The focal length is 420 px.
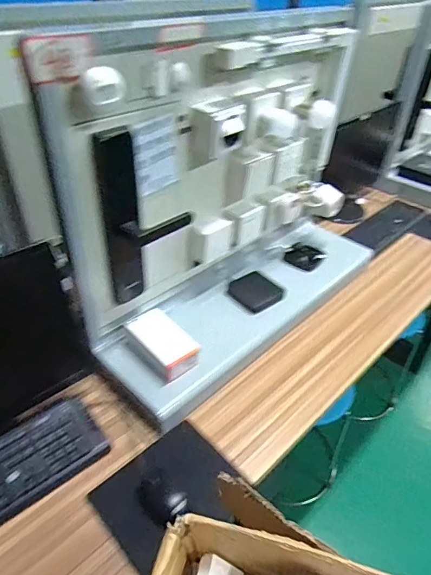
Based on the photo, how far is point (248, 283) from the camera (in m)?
1.111

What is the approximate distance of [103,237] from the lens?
81.8cm

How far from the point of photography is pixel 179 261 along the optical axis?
40.02 inches

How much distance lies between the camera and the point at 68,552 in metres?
0.673

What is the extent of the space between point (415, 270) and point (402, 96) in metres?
0.770

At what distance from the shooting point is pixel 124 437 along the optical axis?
0.823m

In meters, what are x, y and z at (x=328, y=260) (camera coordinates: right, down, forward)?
(0.332, -0.080, 1.227)

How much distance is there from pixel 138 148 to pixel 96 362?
0.475 m

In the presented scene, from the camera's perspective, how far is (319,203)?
1.173m

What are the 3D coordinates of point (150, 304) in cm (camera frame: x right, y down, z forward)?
(-15.6, 4.1, 100.7)

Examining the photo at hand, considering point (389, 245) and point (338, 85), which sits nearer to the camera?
point (338, 85)

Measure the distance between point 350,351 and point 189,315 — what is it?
0.411 metres

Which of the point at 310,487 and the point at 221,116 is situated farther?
the point at 310,487

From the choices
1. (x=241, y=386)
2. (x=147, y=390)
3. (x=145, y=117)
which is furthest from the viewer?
(x=241, y=386)

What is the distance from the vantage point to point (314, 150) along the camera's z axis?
1177mm

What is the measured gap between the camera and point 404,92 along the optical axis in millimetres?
1639

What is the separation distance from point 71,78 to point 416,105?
1.533 metres

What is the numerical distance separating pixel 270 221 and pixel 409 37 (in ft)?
3.367

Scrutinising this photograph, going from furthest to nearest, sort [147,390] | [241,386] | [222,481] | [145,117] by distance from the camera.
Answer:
[241,386] > [147,390] > [145,117] > [222,481]

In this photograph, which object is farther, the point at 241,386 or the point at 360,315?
the point at 360,315

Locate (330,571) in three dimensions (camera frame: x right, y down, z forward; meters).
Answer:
(0.123, 0.306, 0.449)

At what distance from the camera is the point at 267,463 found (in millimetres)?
807
